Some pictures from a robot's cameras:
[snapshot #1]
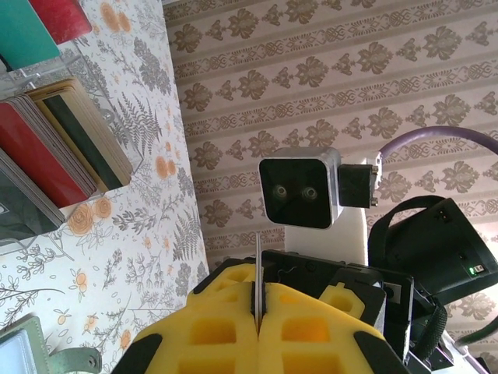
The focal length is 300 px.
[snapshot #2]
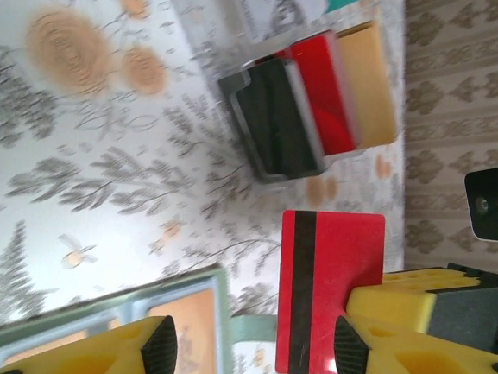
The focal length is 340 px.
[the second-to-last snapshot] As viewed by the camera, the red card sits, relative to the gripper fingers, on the left.
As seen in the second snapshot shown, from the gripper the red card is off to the right.
